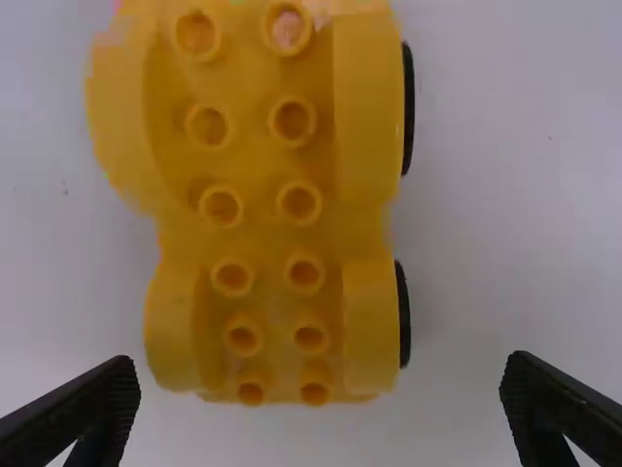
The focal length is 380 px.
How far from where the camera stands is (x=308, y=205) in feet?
0.252

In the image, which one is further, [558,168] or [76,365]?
[76,365]

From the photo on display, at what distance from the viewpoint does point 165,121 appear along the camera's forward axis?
0.070 metres

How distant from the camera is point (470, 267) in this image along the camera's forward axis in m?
0.107

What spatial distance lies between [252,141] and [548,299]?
3.74 inches

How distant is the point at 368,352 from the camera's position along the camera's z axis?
3.11 inches

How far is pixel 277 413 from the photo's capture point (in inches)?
5.11

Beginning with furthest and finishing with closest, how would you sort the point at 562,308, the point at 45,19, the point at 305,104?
the point at 562,308
the point at 45,19
the point at 305,104

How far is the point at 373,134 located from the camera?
68 millimetres

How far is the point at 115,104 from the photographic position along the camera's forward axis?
6.7 centimetres

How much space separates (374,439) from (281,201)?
100mm

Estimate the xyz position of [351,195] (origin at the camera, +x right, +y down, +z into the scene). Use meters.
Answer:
(0.006, -0.008, 0.074)

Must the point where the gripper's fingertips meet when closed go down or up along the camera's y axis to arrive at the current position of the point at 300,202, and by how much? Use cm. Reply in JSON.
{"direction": "up", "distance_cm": 4.1}

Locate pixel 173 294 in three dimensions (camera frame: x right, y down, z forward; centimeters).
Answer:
(-3.1, 1.2, 8.1)

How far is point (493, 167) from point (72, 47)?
10.9 centimetres

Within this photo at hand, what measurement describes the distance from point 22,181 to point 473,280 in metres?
0.130

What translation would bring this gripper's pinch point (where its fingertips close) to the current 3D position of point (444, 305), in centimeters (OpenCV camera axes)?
(3.6, -1.4, 1.7)

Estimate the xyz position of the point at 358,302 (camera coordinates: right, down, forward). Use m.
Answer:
(0.008, 0.013, 0.078)

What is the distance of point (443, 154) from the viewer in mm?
97

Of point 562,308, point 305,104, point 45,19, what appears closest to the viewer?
point 305,104

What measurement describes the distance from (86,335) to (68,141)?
0.204 ft

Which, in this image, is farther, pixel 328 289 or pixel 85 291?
pixel 85 291

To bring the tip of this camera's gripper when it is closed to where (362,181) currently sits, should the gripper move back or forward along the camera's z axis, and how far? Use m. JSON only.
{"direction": "back", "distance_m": 0.022}

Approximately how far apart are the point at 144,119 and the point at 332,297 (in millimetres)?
51

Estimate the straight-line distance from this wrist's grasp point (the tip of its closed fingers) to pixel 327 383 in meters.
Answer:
0.006

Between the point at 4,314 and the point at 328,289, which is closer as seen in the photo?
the point at 328,289

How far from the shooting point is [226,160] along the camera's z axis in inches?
2.92
